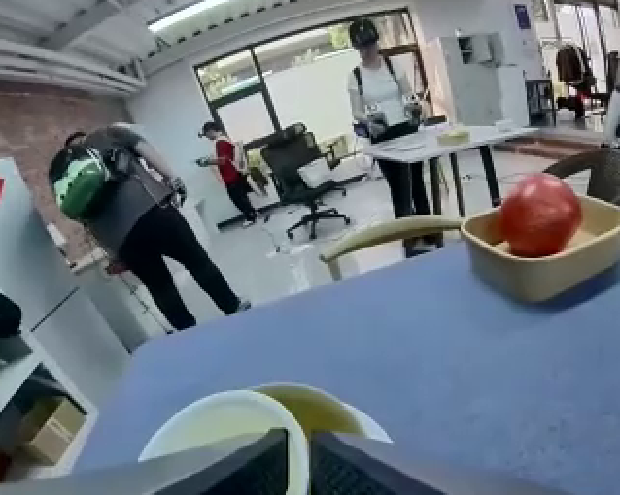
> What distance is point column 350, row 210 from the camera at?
around 337.5 centimetres
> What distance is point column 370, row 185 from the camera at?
around 413.4 centimetres
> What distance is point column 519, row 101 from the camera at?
around 410.8 centimetres
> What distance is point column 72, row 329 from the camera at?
around 128.3 centimetres
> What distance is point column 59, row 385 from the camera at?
around 104.1 centimetres
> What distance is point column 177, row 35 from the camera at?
around 358.1 centimetres
